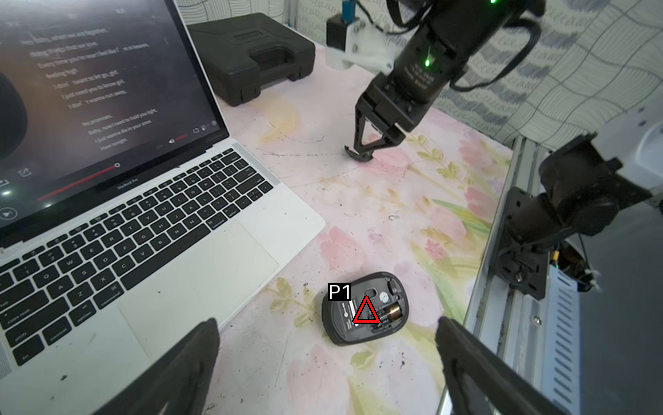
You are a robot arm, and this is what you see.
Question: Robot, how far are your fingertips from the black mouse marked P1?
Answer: approx. 0.167 m

